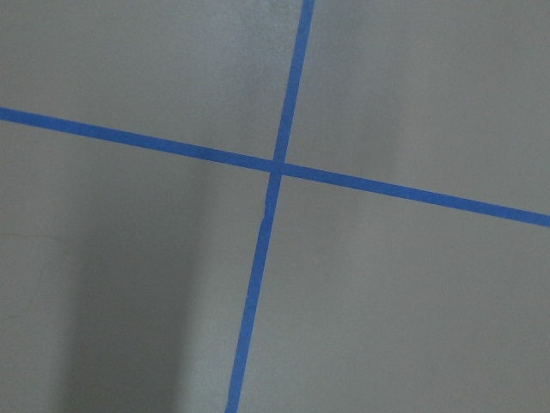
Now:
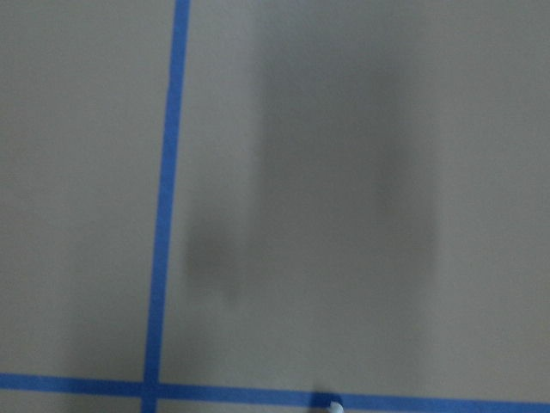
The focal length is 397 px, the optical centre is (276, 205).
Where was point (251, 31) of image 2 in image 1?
[297, 369]
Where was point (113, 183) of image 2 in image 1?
out of view
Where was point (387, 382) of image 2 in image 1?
out of view
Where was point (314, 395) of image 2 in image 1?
out of view
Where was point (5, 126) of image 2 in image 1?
out of view
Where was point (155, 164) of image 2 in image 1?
out of view
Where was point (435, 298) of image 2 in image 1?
out of view
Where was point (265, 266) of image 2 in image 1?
out of view
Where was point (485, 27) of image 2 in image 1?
[477, 383]
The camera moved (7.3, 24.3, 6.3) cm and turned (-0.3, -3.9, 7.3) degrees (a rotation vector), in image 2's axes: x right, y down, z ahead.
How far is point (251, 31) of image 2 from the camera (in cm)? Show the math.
Match in image 1: (297, 369)
Lens distortion: small
Corrected for the turn = (297, 369) rotated by (0.3, 3.9, -7.3) degrees = (345, 362)
Shift in y = 362 − 31 = 331 px
Pixels from centre = 362 − 205 = 157 px
Depth = (focal length × move down − pixels from centre × move ahead) ÷ shift = (397 × 24.3 − 157 × 6.3) ÷ 331 = (9647.1 − 989.1) ÷ 331 = 8658 ÷ 331 = 26.2 cm
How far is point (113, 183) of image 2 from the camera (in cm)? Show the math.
Match in image 1: out of view, so can't triangulate
Depth by eye ≈ 25.7 cm
